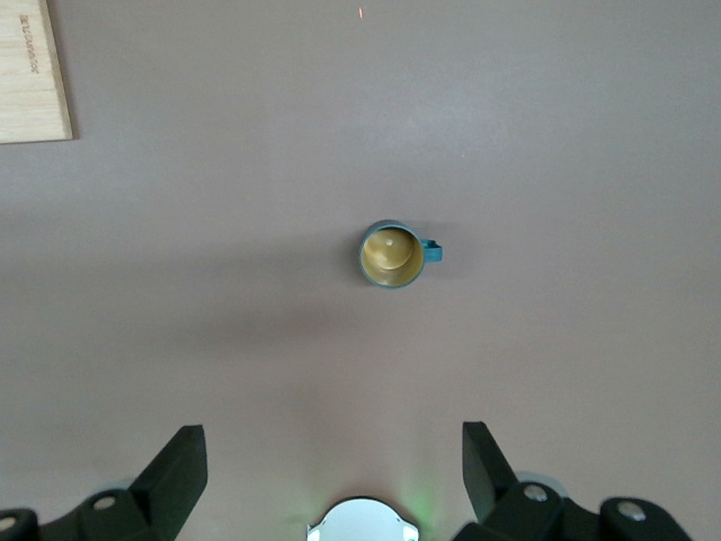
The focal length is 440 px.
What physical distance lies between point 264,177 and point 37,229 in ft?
1.171

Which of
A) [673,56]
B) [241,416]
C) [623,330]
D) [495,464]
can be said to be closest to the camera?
[495,464]

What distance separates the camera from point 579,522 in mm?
100

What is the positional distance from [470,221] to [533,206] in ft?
0.298

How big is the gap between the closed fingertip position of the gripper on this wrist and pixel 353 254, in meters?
0.487

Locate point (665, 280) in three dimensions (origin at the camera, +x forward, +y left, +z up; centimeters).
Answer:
(63.3, -44.3, -1.1)

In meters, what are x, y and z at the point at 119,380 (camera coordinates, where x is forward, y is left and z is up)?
(0.702, 0.395, -0.176)

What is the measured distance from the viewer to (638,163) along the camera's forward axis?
1.964 ft

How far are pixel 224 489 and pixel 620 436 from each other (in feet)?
2.166

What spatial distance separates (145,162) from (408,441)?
0.586 m

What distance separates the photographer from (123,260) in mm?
657

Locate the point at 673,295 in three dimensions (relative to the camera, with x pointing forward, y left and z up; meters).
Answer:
(0.638, -0.458, -0.035)

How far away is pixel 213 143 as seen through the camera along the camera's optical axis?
0.613 metres

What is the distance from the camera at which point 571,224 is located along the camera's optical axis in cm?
62.1

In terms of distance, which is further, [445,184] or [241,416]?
[241,416]

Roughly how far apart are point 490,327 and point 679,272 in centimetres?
28.3

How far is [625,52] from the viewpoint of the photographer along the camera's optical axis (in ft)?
1.864

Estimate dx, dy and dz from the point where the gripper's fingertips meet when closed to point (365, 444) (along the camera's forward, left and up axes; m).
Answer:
(0.549, -0.014, -0.223)

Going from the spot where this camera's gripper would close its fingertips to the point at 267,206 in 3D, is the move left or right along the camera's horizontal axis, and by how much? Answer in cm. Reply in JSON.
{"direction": "left", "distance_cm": 12.8}

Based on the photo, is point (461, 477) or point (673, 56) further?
point (461, 477)

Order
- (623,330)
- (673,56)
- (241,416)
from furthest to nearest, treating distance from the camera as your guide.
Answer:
(241,416) → (623,330) → (673,56)

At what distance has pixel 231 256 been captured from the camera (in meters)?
0.649

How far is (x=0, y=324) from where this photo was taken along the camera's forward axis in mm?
686

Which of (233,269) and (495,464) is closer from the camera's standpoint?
(495,464)

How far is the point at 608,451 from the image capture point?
0.699 metres

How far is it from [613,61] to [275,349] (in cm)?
62.5

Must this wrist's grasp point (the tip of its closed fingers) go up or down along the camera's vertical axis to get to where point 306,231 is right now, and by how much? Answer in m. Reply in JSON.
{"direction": "up", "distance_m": 0.119}
